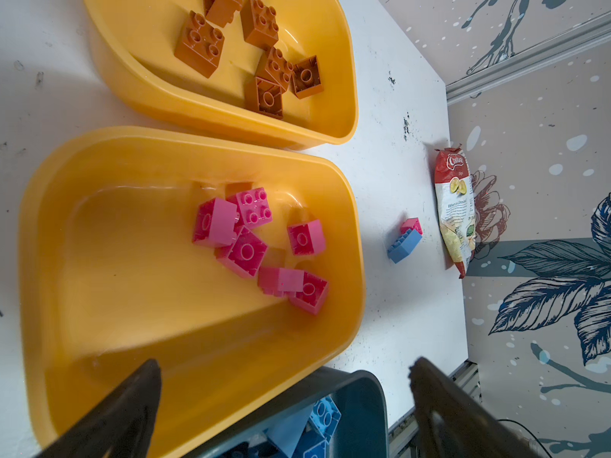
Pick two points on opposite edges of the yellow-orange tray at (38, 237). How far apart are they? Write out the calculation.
Physical size ≈ 24.6 cm
Edges: (19, 292), (365, 292)
Apparent size = 365 - 19 = 346 px
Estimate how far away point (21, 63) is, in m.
0.156
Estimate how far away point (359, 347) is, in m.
0.355
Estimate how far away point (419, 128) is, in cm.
58.0
